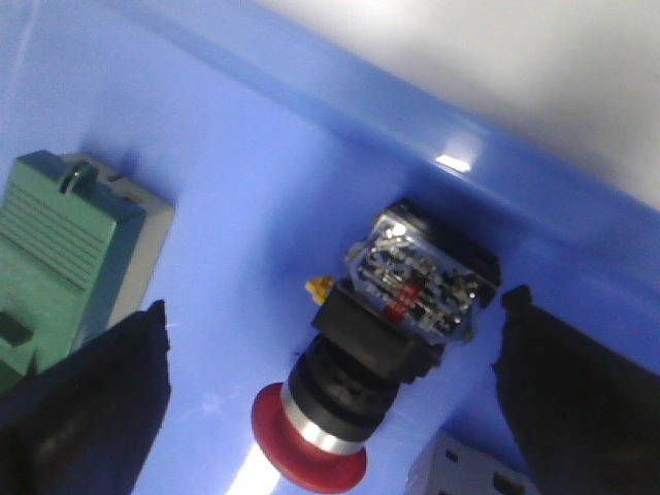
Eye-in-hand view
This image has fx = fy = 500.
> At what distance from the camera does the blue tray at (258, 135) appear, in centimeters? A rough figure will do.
16
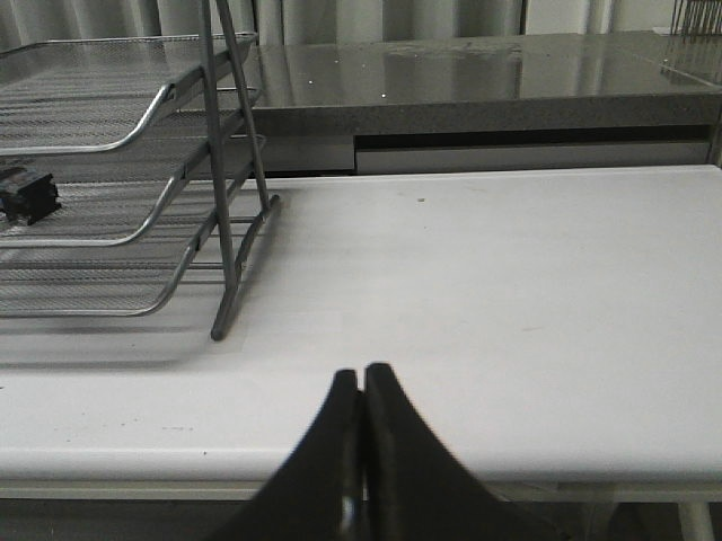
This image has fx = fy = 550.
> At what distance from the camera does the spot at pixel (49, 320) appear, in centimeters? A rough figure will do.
47
